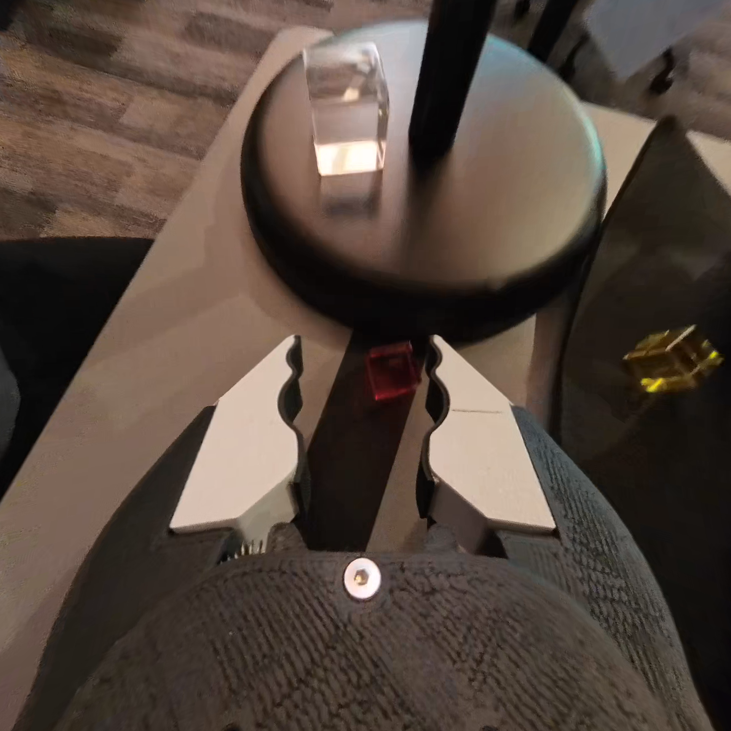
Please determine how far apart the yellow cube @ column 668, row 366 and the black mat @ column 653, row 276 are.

about 2.6 inches

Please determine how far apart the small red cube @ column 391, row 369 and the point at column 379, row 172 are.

about 4.6 inches

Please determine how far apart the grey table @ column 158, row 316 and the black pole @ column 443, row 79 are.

about 8.0 inches

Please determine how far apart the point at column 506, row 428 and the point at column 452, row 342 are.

about 4.4 inches

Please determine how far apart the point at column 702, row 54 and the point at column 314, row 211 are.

about 88.8 inches

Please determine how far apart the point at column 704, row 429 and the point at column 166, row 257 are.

about 13.5 inches

